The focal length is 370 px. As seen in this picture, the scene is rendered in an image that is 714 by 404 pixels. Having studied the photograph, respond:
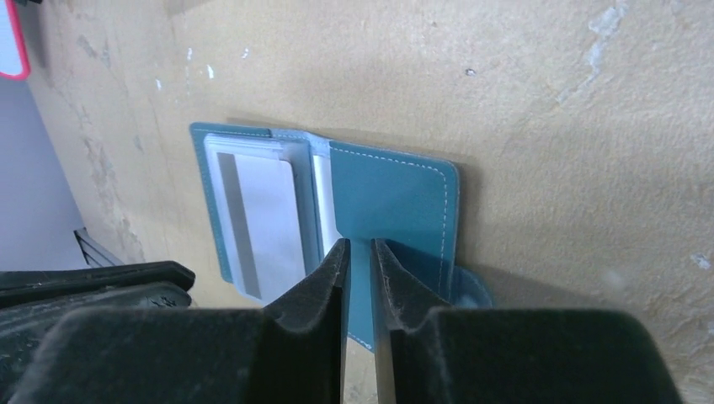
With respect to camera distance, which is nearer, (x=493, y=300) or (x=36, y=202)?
(x=493, y=300)

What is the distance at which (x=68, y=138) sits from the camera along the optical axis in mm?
453

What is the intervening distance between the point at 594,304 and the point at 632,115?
0.188 feet

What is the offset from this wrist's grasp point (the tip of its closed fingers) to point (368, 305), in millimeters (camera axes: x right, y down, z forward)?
(4, 31, 24)

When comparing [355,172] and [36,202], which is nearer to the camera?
[355,172]

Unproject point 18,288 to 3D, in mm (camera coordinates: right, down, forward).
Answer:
(-121, 28, 126)

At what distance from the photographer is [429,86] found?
0.123 m

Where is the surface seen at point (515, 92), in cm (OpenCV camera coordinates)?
(4.4, -3.4, 10.6)

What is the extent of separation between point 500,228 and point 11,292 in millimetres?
169

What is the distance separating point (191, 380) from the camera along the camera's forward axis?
0.099 ft

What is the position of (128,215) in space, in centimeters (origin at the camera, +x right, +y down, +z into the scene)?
(-25.9, 0.8, 39.8)

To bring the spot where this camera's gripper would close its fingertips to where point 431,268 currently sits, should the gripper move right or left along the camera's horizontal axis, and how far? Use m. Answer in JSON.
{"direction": "right", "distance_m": 0.027}

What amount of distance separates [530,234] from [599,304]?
2.9 cm

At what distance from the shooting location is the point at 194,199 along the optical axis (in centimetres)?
27.4

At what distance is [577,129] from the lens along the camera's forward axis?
0.099 m

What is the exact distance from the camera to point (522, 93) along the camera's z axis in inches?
4.13

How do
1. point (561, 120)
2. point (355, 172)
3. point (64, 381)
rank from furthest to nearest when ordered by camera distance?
point (355, 172), point (561, 120), point (64, 381)

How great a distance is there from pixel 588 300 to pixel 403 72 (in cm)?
9.6

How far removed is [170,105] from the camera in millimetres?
248

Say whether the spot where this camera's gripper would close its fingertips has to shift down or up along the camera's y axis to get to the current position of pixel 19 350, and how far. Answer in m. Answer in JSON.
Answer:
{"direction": "down", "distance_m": 0.030}

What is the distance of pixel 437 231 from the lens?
133 millimetres

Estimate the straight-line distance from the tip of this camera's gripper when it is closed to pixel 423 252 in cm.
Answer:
2.6

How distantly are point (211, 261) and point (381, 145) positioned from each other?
20.9 cm

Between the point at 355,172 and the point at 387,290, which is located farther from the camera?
the point at 355,172

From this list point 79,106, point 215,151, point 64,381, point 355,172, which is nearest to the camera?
point 64,381

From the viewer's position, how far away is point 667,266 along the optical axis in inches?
3.80

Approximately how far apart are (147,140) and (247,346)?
31.2cm
